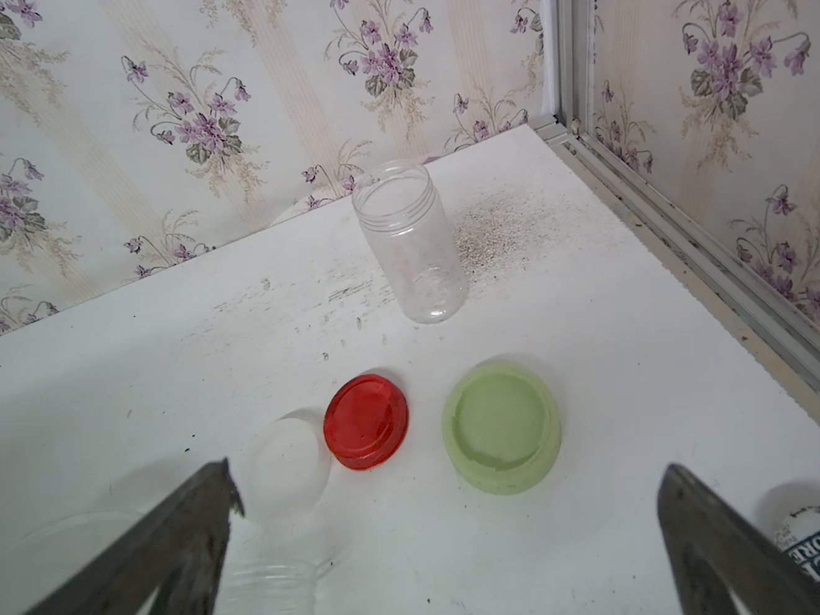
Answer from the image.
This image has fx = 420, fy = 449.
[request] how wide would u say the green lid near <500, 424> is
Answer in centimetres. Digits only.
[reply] 7.9
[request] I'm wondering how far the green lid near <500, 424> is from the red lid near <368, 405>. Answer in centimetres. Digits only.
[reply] 9.9
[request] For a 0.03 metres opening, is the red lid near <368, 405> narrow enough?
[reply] no
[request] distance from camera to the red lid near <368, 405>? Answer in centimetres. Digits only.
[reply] 31.3
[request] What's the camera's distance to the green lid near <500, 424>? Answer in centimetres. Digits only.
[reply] 28.8
